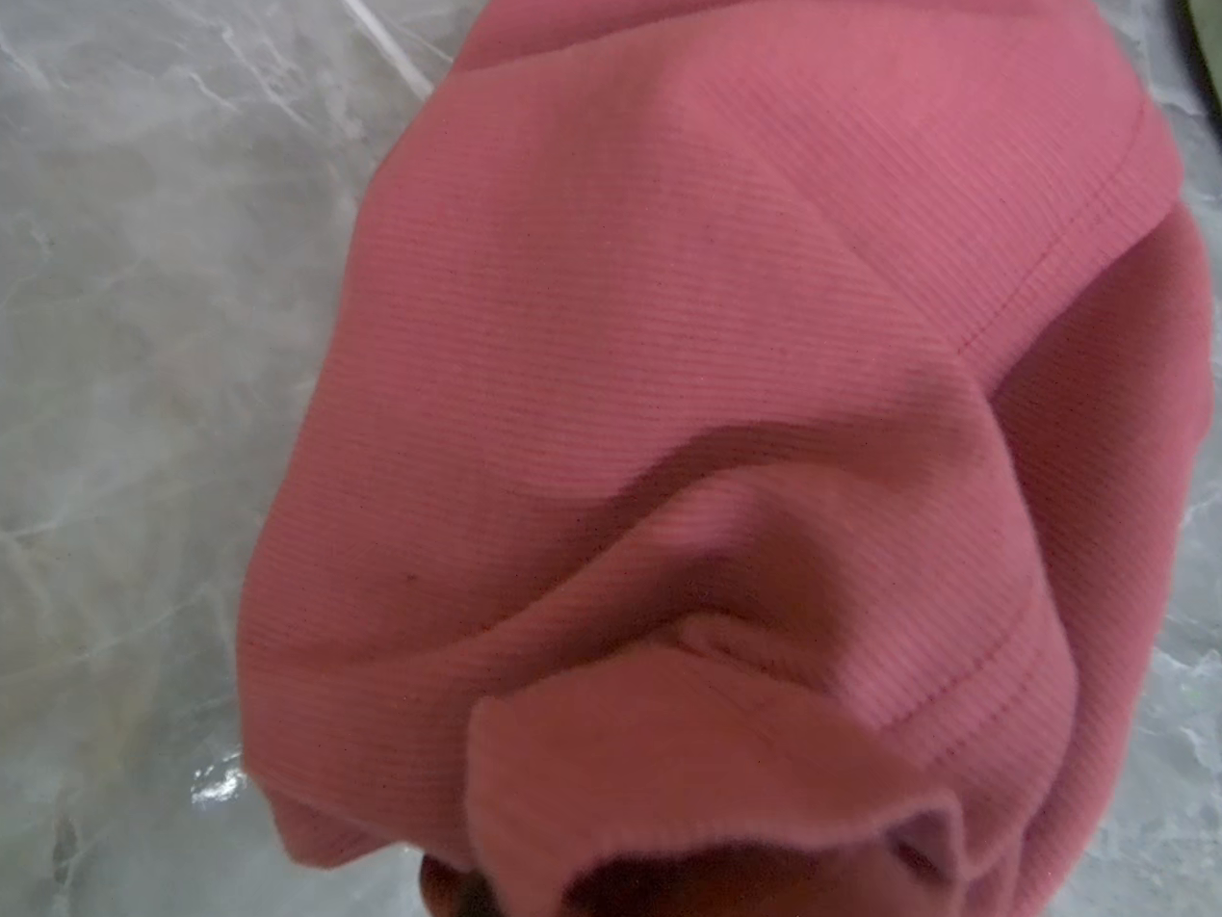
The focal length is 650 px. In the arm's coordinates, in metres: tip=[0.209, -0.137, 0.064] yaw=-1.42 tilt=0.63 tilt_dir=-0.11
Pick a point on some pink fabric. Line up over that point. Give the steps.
Pink fabric: pixel (717, 334)
Going straight down, the gripper lands at: (535, 676)
Offset right in the picture: about 0.018 m
Offset up in the picture: about 0.060 m
Picture right, in the arm's axes = (cos(yaw), sin(yaw)) = (cos(-1.42), sin(-1.42)) = (0.150, -0.989)
Picture up, in the arm's axes = (-sin(yaw), cos(yaw)) = (0.989, 0.150)
Move = offset right * picture right + offset up * picture up = 0.018 * (0.150, -0.989) + 0.060 * (0.989, 0.150) = (0.062, -0.009) m
Goal = tip + move = (0.209, -0.137) + (0.062, -0.009) = (0.271, -0.146) m
Length of the move = sqrt(0.062^2 + (-0.009)^2) = 0.063 m
Lined up before moving (within 0.02 m)? 0.063 >= 0.02, so no
